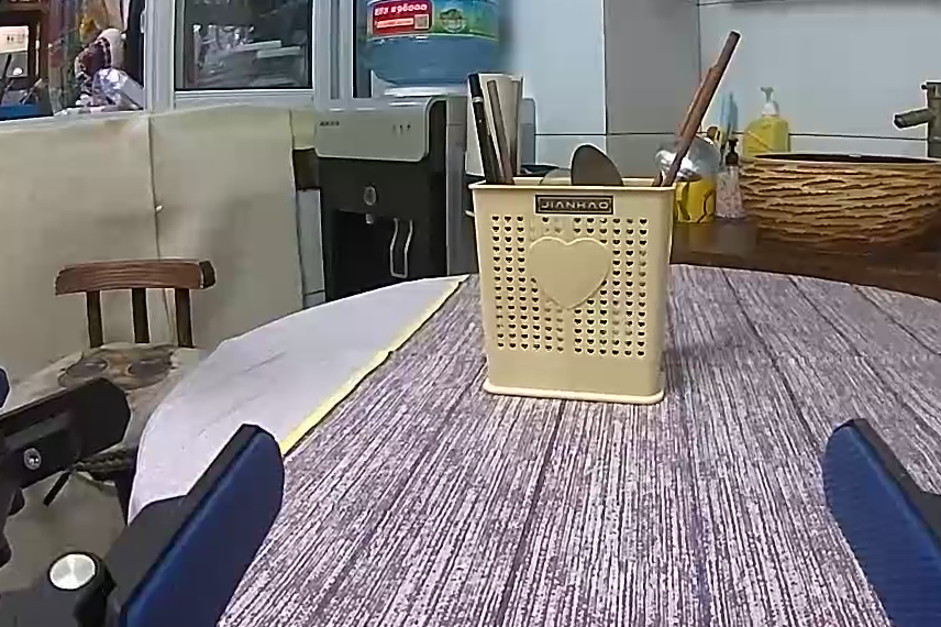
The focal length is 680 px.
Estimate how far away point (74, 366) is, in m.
0.75
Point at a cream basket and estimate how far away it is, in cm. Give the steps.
Location: (572, 262)
Endpoints: (481, 288), (667, 292)
Apparent size = sqrt((667 - 481)^2 + (292 - 288)^2) = 186 px
Physical size: about 13.0 cm
Depth = focal length * physical size / apparent size = 680 * 13.0 / 186 = 47.5 cm
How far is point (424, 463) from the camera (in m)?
0.38
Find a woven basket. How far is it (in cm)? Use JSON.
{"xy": [798, 197], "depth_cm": 96.8}
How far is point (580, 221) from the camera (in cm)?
45.3
